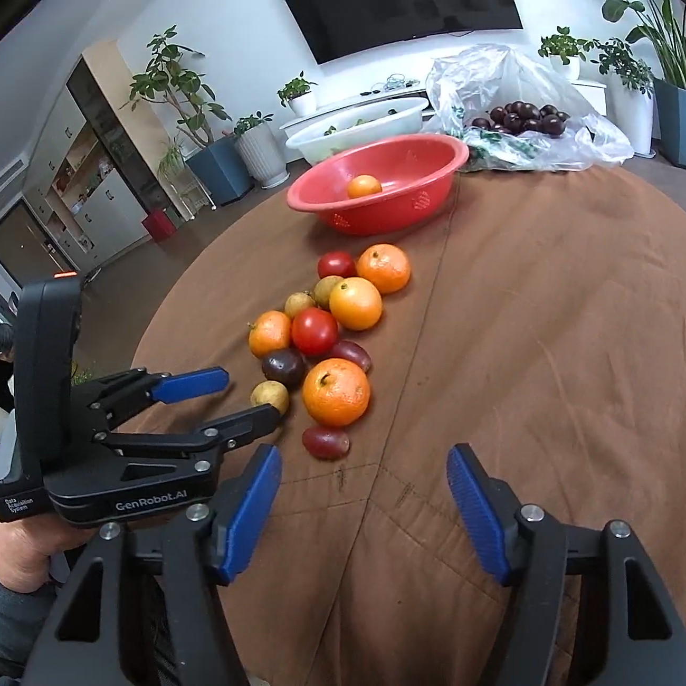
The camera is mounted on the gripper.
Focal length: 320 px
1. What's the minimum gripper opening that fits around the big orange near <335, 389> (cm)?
3.8 cm
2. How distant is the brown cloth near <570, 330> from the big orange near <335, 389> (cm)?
14.9 cm
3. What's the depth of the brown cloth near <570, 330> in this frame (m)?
0.172 m
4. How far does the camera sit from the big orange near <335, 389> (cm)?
17.2 cm
